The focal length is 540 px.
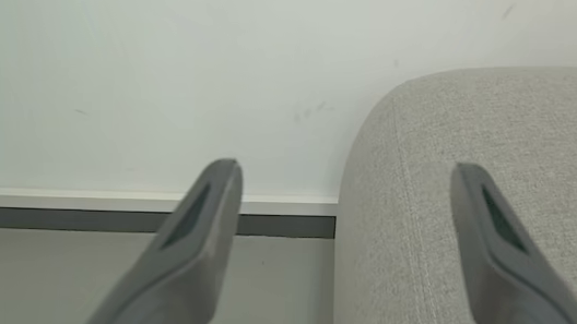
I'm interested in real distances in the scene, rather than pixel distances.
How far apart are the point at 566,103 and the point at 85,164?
582 millimetres

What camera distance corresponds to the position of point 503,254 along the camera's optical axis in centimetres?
8.4

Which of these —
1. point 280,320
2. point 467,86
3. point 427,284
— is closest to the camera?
point 427,284

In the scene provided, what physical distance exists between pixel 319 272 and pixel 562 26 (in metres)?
0.412

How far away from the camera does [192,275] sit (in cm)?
8.7

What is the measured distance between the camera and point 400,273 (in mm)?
301

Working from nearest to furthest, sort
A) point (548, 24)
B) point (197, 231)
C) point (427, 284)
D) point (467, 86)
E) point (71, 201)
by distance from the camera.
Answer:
1. point (197, 231)
2. point (427, 284)
3. point (467, 86)
4. point (548, 24)
5. point (71, 201)

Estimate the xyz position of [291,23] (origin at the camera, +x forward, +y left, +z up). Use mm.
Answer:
(581, -2, 152)

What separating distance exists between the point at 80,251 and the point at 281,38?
1.298 ft

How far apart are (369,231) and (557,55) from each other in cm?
37.1

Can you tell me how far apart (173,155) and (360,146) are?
331mm

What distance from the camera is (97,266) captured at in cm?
72.6

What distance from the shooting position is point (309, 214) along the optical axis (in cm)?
73.1

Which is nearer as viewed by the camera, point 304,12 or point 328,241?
point 304,12

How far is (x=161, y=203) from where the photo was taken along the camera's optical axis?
73.9 centimetres

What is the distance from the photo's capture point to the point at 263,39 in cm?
59.5

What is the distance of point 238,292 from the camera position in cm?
67.8

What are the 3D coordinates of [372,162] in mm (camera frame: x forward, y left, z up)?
(403, -62, 0)

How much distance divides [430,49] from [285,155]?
8.93 inches

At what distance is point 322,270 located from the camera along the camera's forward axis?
2.281 feet

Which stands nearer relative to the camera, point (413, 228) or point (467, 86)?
point (413, 228)

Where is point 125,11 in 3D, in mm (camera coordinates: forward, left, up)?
(589, 177, 164)

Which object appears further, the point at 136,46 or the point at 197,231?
the point at 136,46
